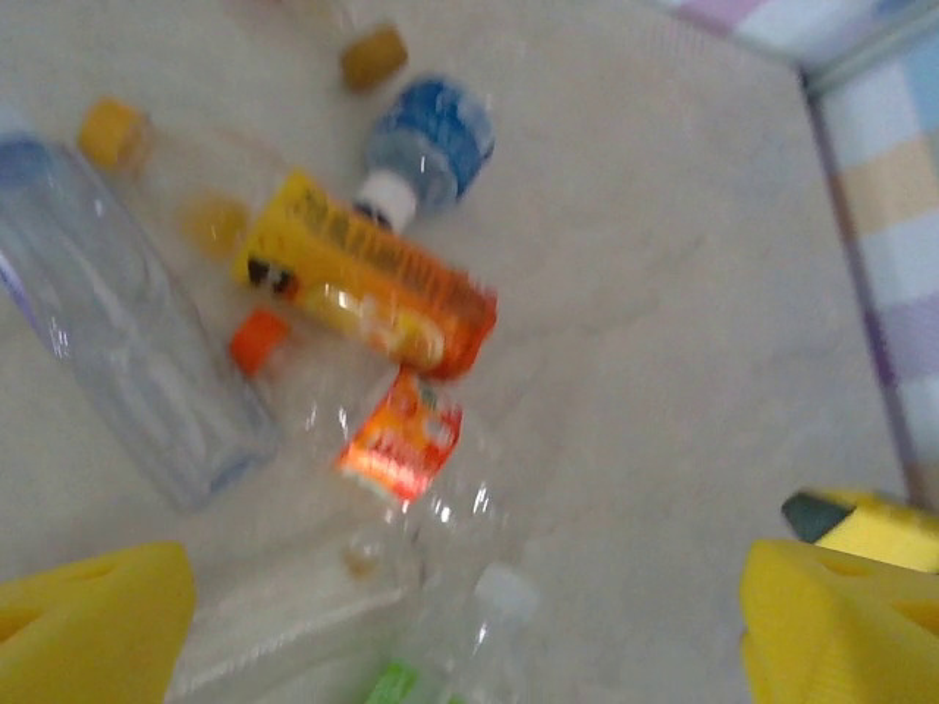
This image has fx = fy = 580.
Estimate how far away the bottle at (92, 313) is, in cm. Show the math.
True size ≈ 5.2 cm
Endpoints: (47, 345), (160, 266)
Size in the image = √((160 - 47)² + (345 - 266)²) = 138 px
Depth = focal length · true size / size in the image = 580 · 5.2 / 138 = 21.9 cm
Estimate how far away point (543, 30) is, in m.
0.467
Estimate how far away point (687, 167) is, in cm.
51.9
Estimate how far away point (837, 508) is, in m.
0.245
